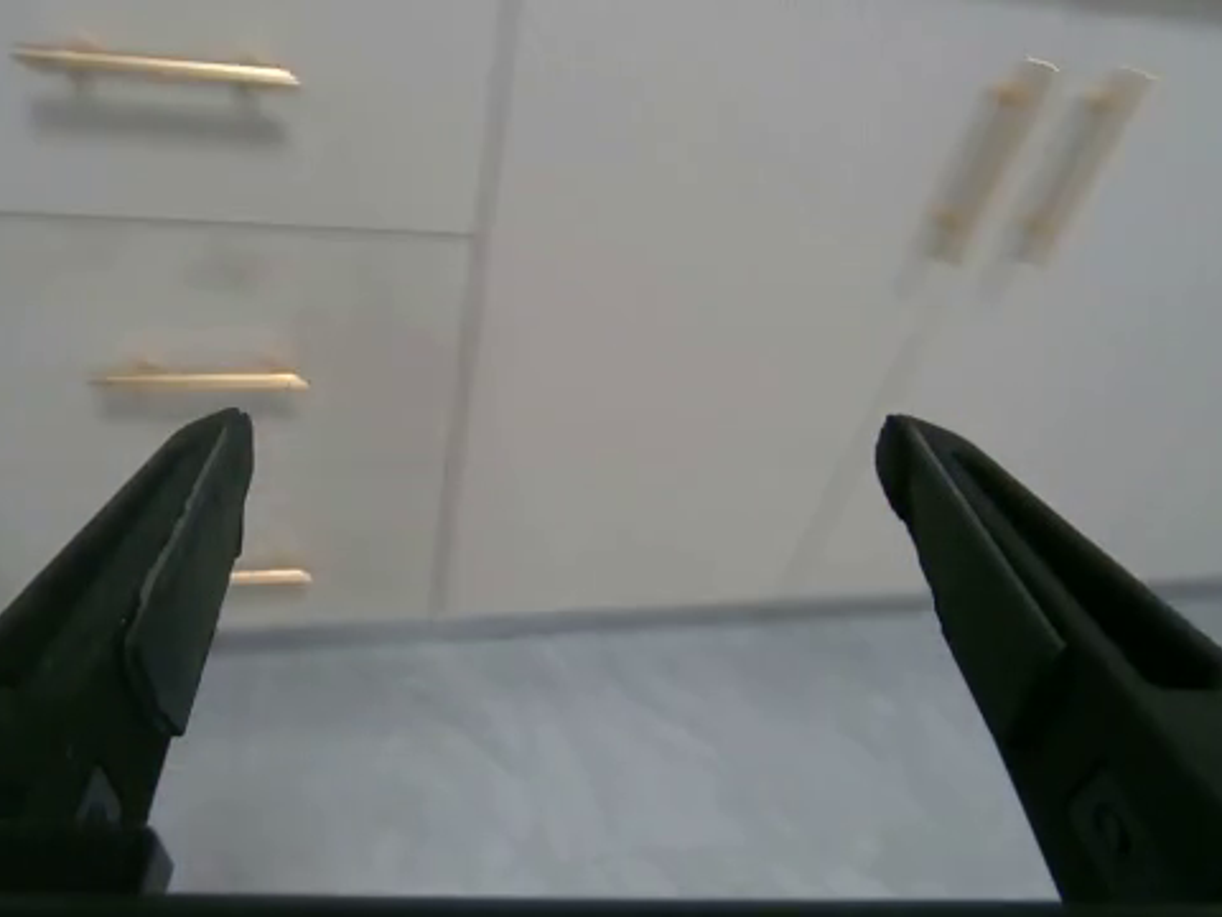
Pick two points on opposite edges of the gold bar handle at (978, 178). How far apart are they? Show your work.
Real span ≈ 16.9 cm
Edge pixels: (941, 259), (1034, 60)
Span in the image = sqrt((1034 - 941)^2 + (259 - 60)^2) = 220 px
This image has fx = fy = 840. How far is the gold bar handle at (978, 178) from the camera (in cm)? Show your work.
Distance from the camera = focal length * real span / span in the image = 840 * 16.9 / 220 = 64.5 cm
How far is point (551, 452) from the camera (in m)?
0.836
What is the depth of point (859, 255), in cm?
73.7
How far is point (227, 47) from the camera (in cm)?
52.5
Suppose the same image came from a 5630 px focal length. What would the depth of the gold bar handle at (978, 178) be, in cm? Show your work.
Distance from the camera = focal length * real span / span in the image = 5630 * 16.9 / 220 = 432.5 cm
